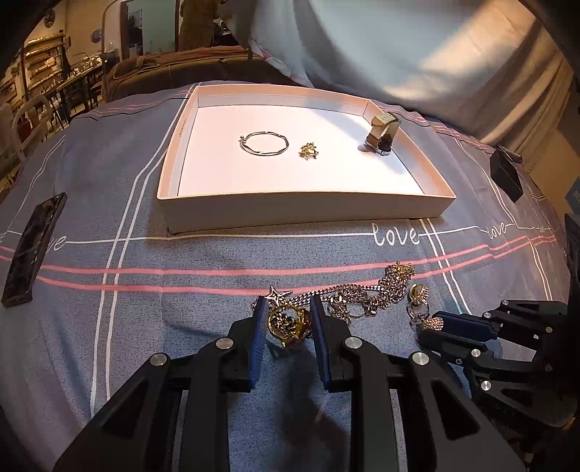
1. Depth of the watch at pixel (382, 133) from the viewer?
9.7 in
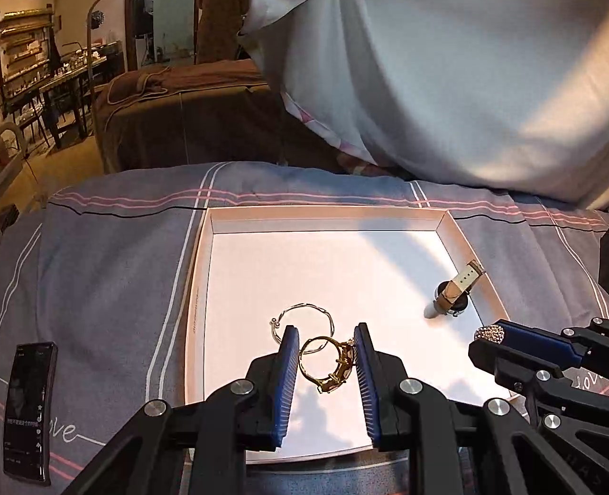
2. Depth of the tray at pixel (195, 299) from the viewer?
9.2 in
